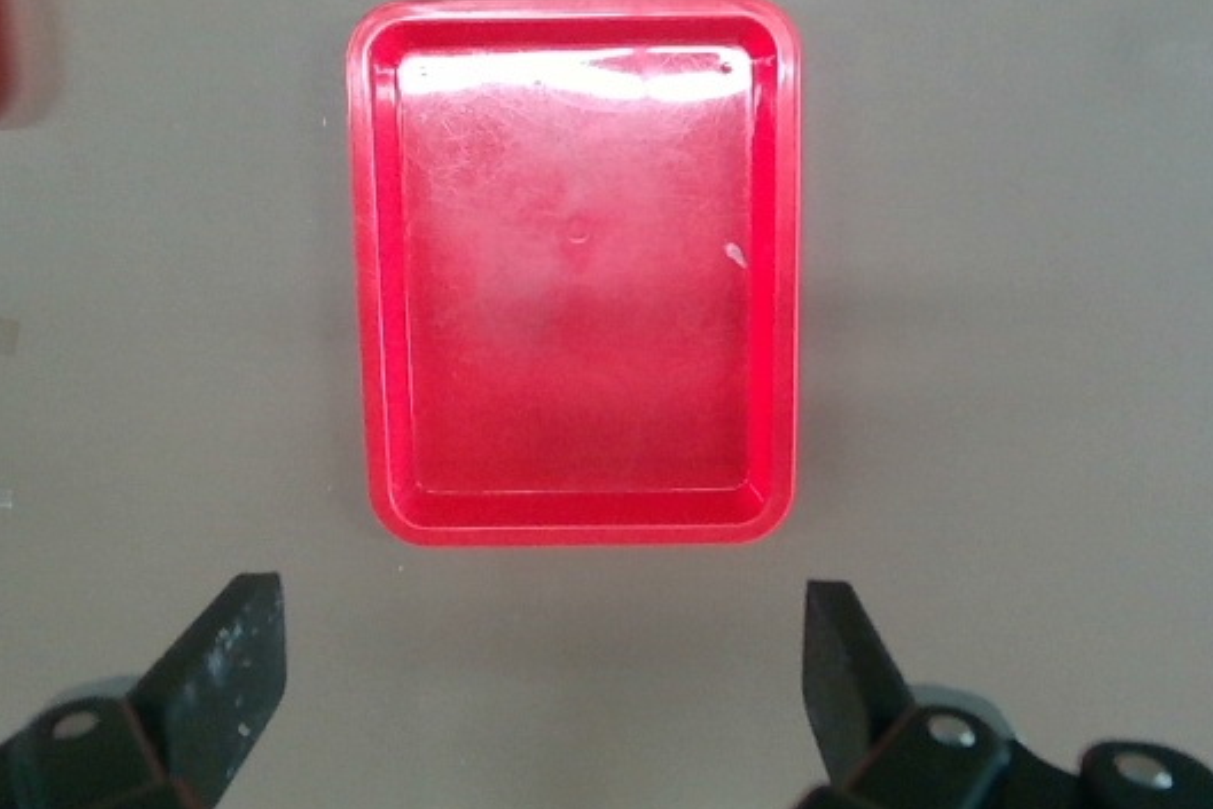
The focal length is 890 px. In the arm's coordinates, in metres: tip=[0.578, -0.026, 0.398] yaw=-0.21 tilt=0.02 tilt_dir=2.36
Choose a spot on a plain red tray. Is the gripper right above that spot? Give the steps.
Plain red tray: pixel (574, 296)
Going straight down, the gripper lands at: (598, 303)
Offset right in the picture ≈ -0.015 m
Offset up in the picture ≈ 0.004 m
Picture right, in the arm's axes = (cos(yaw), sin(yaw)) = (cos(-0.21), sin(-0.21)) = (0.978, -0.208)
Picture up, in the arm's axes = (-sin(yaw), cos(yaw)) = (0.208, 0.978)
Move = offset right × picture right + offset up × picture up = -0.015 × (0.978, -0.208) + 0.004 × (0.208, 0.978) = (-0.014, 0.007) m
New position = tip + move = (0.578, -0.026) + (-0.014, 0.007) = (0.564, -0.019) m
Length of the move = √((-0.014)² + 0.007²) = 0.016 m
Lined up (within 0.02 m)? 0.016 < 0.02, so yes
